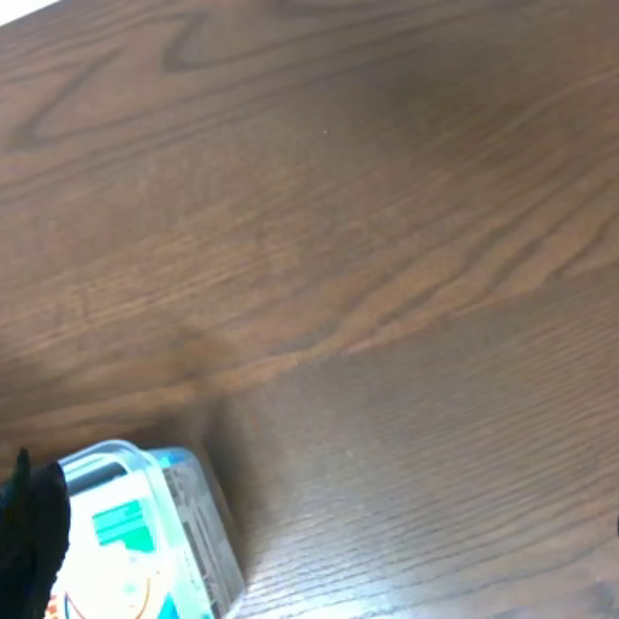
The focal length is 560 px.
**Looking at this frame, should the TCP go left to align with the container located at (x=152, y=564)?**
Yes

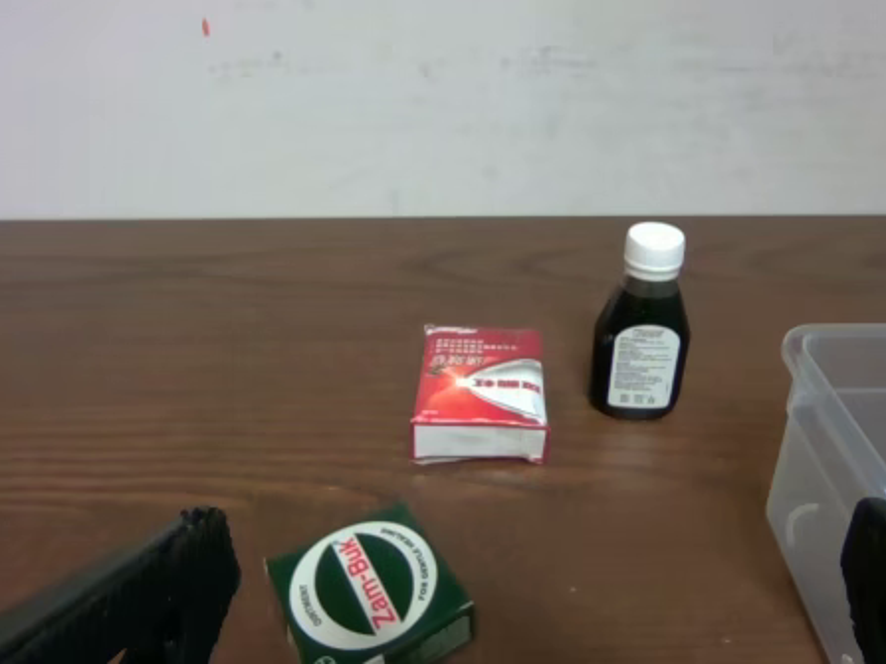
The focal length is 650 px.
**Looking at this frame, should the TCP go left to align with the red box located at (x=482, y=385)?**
Yes

